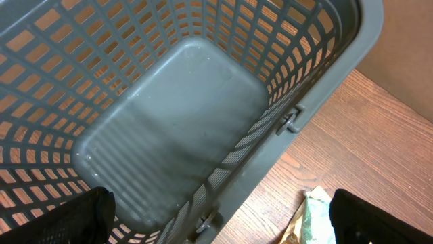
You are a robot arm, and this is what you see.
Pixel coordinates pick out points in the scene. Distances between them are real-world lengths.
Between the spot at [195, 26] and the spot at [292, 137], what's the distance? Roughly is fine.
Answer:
14 inches
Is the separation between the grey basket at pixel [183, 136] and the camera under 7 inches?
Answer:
no
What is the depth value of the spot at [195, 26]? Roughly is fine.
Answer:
17 inches
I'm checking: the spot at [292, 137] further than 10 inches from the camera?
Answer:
no
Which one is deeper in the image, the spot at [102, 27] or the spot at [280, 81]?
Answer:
the spot at [280, 81]
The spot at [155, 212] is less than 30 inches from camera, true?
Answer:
yes
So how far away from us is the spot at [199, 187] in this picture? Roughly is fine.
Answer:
15 inches
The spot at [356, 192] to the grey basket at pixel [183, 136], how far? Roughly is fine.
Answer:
14 inches
